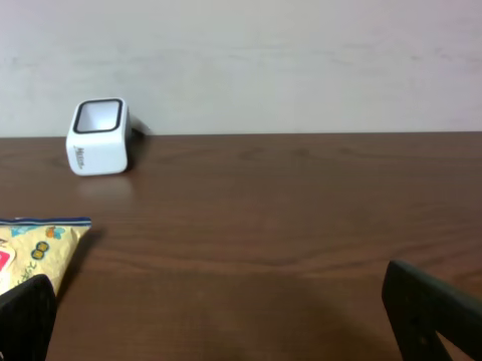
What's the forward offset of the snack bag at pixel [6, 250] from the fingertips along the tool axis?
(1) 18.1 cm
(2) 9.5 cm
(1)

Tell me the sideways distance I'd have to cover to line up with the snack bag at pixel [6, 250].
(1) left 19.6 cm
(2) right 19.6 cm
(1)

